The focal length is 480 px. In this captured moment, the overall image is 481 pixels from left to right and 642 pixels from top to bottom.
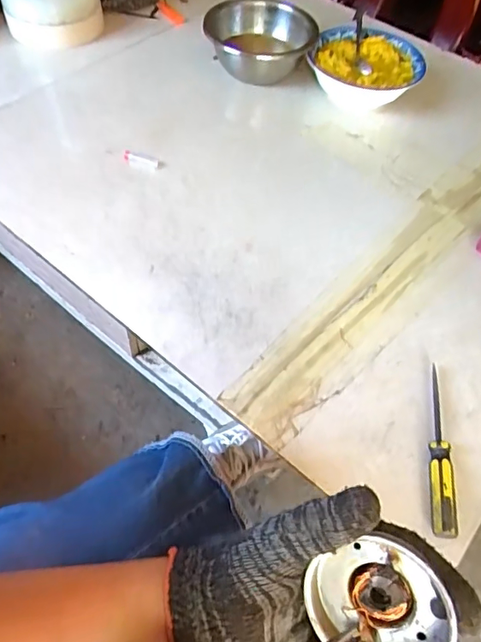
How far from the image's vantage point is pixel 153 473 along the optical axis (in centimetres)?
34.6

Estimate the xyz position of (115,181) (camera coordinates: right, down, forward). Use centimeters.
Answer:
(-16.5, -18.4, 64.0)

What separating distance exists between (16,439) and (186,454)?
0.639 metres

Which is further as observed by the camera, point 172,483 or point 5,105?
point 5,105

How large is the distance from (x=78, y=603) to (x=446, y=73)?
0.858m

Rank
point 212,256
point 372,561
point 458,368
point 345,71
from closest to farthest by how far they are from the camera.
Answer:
point 372,561 < point 458,368 < point 212,256 < point 345,71

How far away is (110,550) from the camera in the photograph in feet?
1.003

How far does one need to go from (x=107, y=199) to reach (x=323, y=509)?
1.651ft

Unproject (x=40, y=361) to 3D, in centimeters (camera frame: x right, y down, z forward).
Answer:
(-40.3, 8.2, 97.3)

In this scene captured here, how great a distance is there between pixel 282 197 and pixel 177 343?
271mm

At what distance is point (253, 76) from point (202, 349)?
475mm

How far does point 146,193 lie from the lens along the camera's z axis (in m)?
0.633

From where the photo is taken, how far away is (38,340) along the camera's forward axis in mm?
1007

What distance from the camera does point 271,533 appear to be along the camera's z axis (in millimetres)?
250

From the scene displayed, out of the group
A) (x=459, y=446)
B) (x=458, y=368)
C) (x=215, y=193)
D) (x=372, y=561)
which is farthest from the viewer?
(x=215, y=193)

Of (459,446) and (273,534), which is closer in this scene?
(273,534)

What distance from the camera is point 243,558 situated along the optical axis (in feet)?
0.828

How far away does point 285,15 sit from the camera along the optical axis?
0.755 meters

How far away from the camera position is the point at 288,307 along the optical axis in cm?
53.8

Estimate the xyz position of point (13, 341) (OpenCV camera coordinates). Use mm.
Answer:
(-472, 42, 1002)

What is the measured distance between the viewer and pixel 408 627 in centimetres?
24.4

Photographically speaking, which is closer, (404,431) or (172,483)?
(172,483)

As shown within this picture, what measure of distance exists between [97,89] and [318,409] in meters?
0.621
